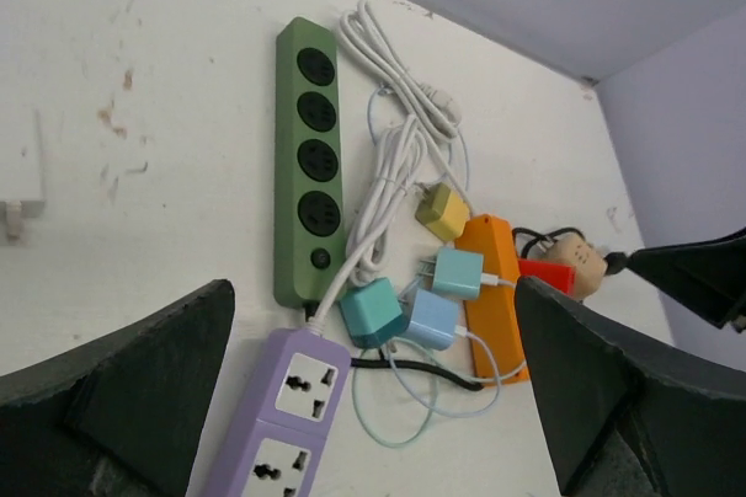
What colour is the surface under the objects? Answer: White, with some marks
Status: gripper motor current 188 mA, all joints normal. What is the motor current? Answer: The gripper motor current is 188 mA.
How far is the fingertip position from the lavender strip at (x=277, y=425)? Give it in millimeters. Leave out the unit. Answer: 175
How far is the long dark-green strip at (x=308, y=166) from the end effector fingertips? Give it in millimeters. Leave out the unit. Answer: 236
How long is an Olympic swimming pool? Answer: An Olympic swimming pool is 50 metres long.
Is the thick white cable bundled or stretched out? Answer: Bundled up
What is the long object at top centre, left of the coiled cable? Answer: It is a power strip with four round sockets.
